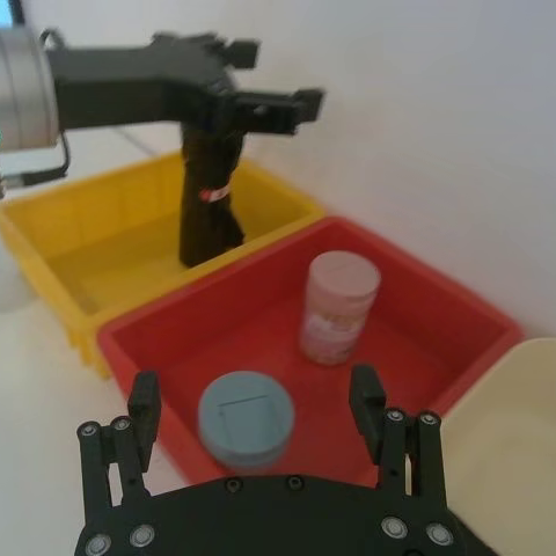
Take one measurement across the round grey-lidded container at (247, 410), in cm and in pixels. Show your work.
Real size: about 4.9 cm
Opposite edges: (198, 420), (293, 420)
Apparent size = 293 - 198 = 95 px
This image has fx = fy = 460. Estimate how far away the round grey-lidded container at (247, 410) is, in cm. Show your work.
Distance = focal length * real size / apparent size = 460 * 4.9 / 95 = 23.7 cm
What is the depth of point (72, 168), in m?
0.568
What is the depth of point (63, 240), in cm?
43.7
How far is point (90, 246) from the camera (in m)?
0.456
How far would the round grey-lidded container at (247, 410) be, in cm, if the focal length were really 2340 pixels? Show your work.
Distance = focal length * real size / apparent size = 2340 * 4.9 / 95 = 120.7 cm
